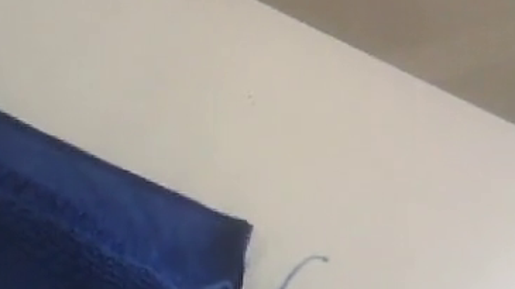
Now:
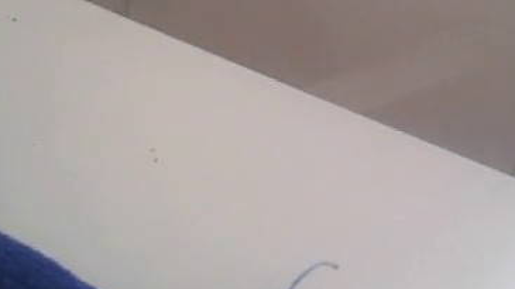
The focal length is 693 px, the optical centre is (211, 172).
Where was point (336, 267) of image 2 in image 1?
[387, 204]
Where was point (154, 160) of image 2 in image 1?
[249, 113]
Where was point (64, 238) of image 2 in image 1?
[181, 166]
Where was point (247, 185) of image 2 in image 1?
[321, 137]
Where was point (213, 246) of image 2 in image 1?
[292, 181]
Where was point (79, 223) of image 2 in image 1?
[192, 156]
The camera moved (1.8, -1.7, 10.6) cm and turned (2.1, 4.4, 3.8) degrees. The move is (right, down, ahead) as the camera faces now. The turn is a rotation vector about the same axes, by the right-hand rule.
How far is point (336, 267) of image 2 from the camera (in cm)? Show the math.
Same point in image 1: (387, 204)
Lens distortion: small
Without the rotation = (387, 204) rotated by (-2.1, -4.4, -3.8) degrees = (334, 219)
Shift in y = 219 - 267 = -48 px
Pixels from centre = 219 - 172 = 47 px
Depth = (focal length * move down - pixels from centre * move ahead) / shift = (693 * (-1.7) - 47 * 10.6) / (-48) = (-1178.1 - 498.2) / (-48) = -1676.3 / (-48) = 34.9 cm
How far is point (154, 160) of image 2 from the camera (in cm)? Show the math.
Same point in image 1: (249, 113)
Lens distortion: small
Without the rotation = (249, 113) rotated by (-2.1, -4.4, -3.8) degrees = (193, 138)
Shift in x = 193 - 154 = 39 px
Pixels from centre = 193 - 211 = -18 px
Depth = (focal length * move right - pixels from centre * move ahead) / shift = (693 * 1.8 - (-18) * 10.6) / 39 = (1247.4 - (-190.8)) / 39 = 1438.2 / 39 = 36.9 cm
